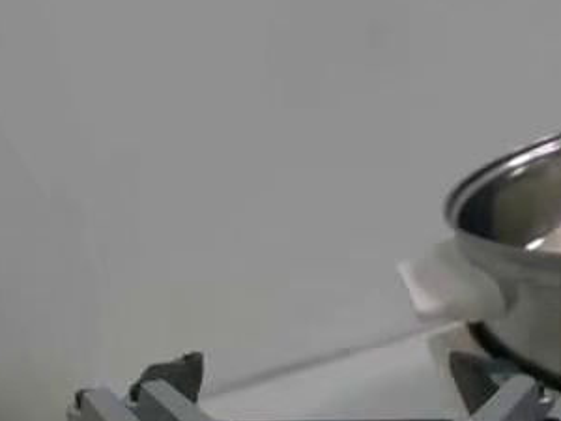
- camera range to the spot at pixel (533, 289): 0.275 m.
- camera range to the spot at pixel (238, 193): 0.672 m.
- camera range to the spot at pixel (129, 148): 0.657 m.
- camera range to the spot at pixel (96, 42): 0.631 m.
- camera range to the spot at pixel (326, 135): 0.660 m.
